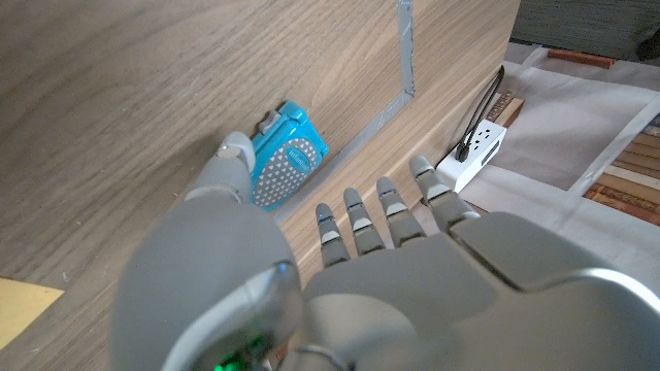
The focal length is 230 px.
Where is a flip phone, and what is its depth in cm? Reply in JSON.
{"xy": [287, 168], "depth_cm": 17.6}
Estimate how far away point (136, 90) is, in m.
0.12
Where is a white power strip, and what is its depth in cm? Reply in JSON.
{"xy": [476, 153], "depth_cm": 42.6}
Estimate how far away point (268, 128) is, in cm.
16.9
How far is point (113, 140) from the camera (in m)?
0.13
